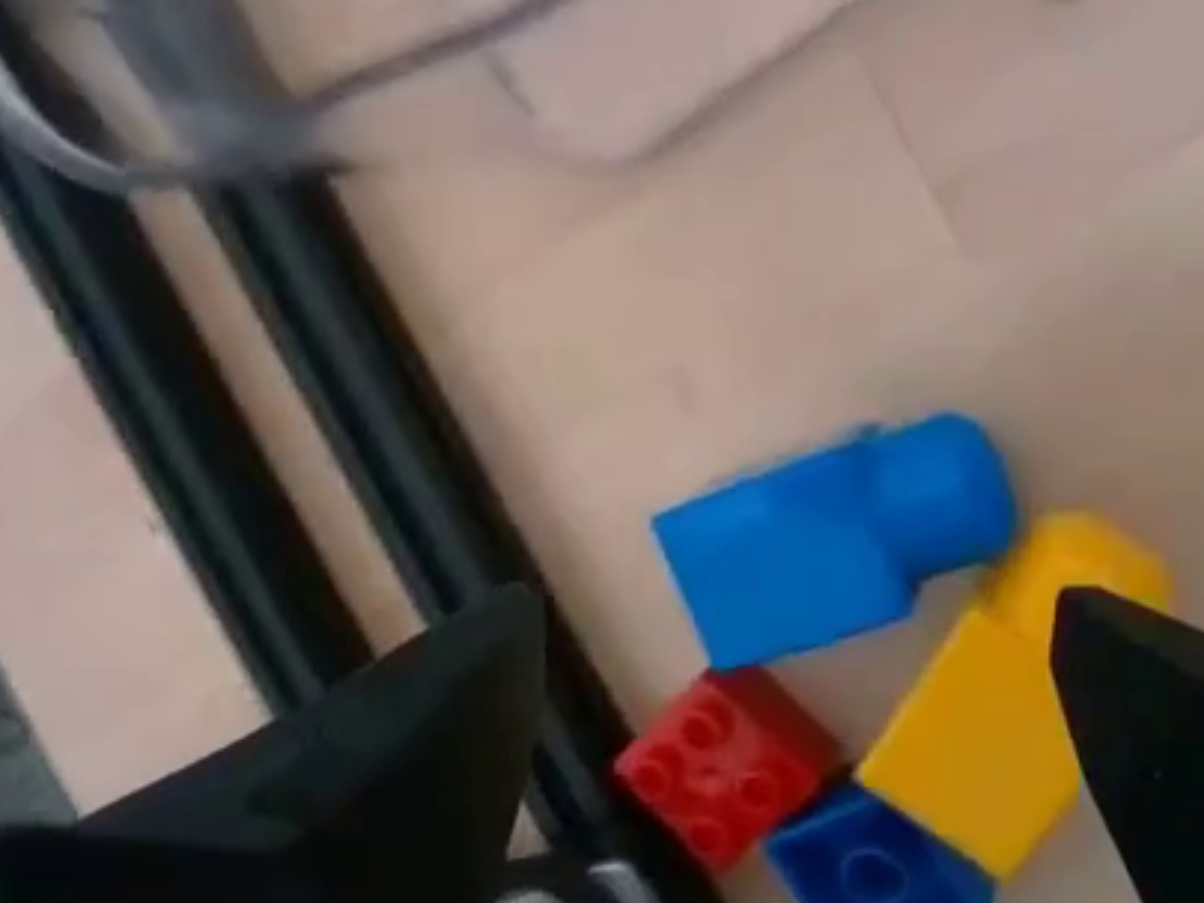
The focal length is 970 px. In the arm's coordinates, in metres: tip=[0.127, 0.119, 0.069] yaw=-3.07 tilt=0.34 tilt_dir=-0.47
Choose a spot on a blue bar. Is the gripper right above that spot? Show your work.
Blue bar: at (824, 537)
Spot straight below the gripper: (865, 531)
Error right in the image ≈ -0.007 m
Error up in the image ≈ -0.002 m
Image right, in the arm's axes = (cos(yaw), sin(yaw)) = (cos(-3.07), sin(-3.07)) = (-0.997, -0.072)
Image up, in the arm's axes = (-sin(yaw), cos(yaw)) = (0.072, -0.997)
Move = error right * image right + error up * image up = -0.007 * (-0.997, -0.072) + (-0.002) * (0.072, -0.997) = (0.007, 0.002) m
Goal = tip + move = (0.127, 0.119) + (0.007, 0.002) = (0.134, 0.121) m
Length of the move = sqrt(0.007^2 + 0.002^2) = 0.007 m
Lined up (within 0.02 m)? 0.007 < 0.02, so yes
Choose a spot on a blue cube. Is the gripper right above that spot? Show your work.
Blue cube: at (874, 880)
Spot straight below the gripper: (865, 531)
Error right in the image ≈ 0.002 m
Error up in the image ≈ -0.068 m
Image right, in the arm's axes = (cos(yaw), sin(yaw)) = (cos(-3.07), sin(-3.07)) = (-0.997, -0.072)
Image up, in the arm's axes = (-sin(yaw), cos(yaw)) = (0.072, -0.997)
Move = error right * image right + error up * image up = 0.002 * (-0.997, -0.072) + (-0.068) * (0.072, -0.997) = (-0.007, 0.068) m
Goal = tip + move = (0.127, 0.119) + (-0.007, 0.068) = (0.120, 0.187) m
Length of the move = sqrt((-0.007)^2 + 0.068^2) = 0.068 m
Lined up (within 0.02 m)? 0.068 >= 0.02, so no
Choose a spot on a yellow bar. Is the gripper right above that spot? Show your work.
Yellow bar: at (1011, 710)
Spot straight below the gripper: (865, 531)
Error right in the image ≈ 0.025 m
Error up in the image ≈ -0.030 m
Image right, in the arm's axes = (cos(yaw), sin(yaw)) = (cos(-3.07), sin(-3.07)) = (-0.997, -0.072)
Image up, in the arm's axes = (-sin(yaw), cos(yaw)) = (0.072, -0.997)
Move = error right * image right + error up * image up = 0.025 * (-0.997, -0.072) + (-0.030) * (0.072, -0.997) = (-0.027, 0.028) m
Goal = tip + move = (0.127, 0.119) + (-0.027, 0.028) = (0.100, 0.147) m
Length of the move = sqrt((-0.027)^2 + 0.028^2) = 0.039 m
Lined up (within 0.02 m)? 0.039 >= 0.02, so no
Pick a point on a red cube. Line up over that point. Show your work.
Red cube: at (719, 764)
Spot straight below the gripper: (865, 531)
Error right in the image ≈ -0.029 m
Error up in the image ≈ -0.052 m
Image right, in the arm's axes = (cos(yaw), sin(yaw)) = (cos(-3.07), sin(-3.07)) = (-0.997, -0.072)
Image up, in the arm's axes = (-sin(yaw), cos(yaw)) = (0.072, -0.997)
Move = error right * image right + error up * image up = -0.029 * (-0.997, -0.072) + (-0.052) * (0.072, -0.997) = (0.025, 0.054) m
Goal = tip + move = (0.127, 0.119) + (0.025, 0.054) = (0.152, 0.173) m
Length of the move = sqrt(0.025^2 + 0.054^2) = 0.060 m
Already lined up (within 0.02 m)? 0.060 >= 0.02, so no
